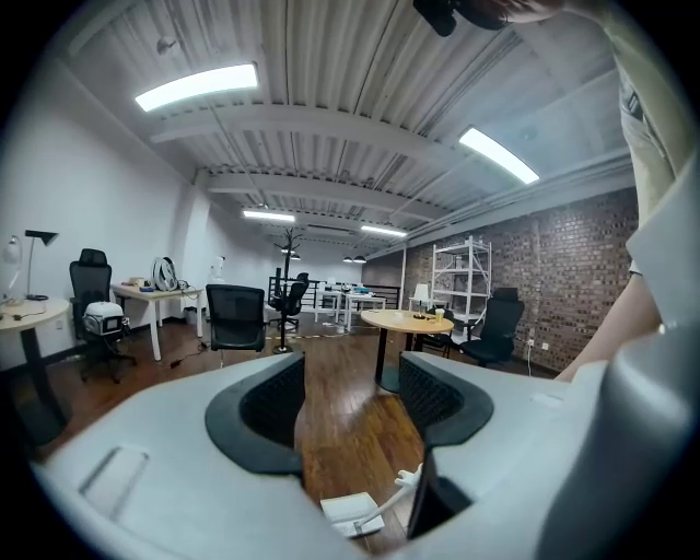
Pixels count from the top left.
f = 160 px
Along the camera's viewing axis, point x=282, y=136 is 6 ft out.
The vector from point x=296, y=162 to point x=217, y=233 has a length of 8 ft.
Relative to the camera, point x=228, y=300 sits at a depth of 4 ft.
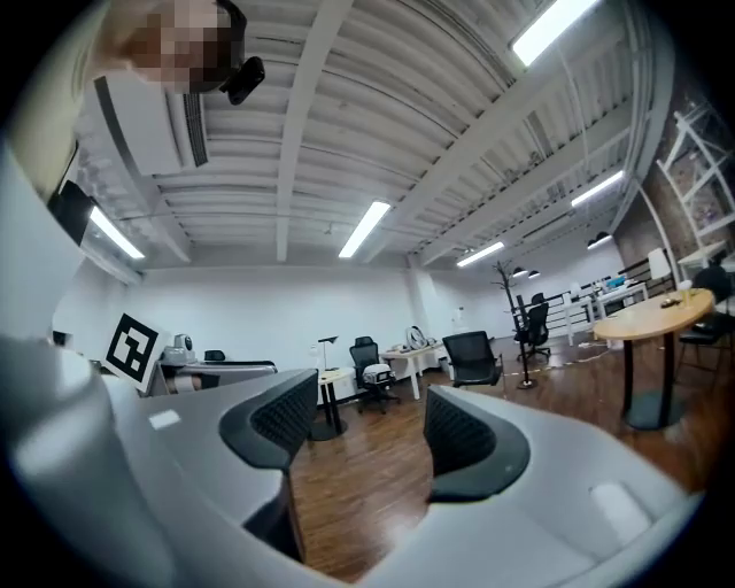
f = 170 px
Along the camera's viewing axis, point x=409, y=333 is 9 ft out.
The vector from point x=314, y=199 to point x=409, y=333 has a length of 8 ft.
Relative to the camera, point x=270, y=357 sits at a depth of 8 ft.
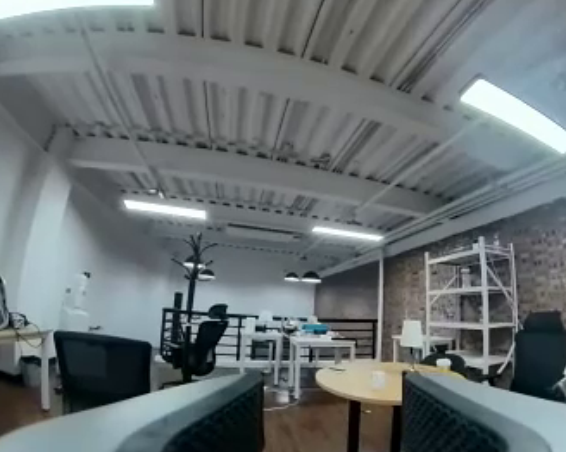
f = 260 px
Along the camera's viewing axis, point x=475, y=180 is 9 ft out.
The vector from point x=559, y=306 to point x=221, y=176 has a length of 13 ft.
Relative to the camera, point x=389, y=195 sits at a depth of 11 ft.
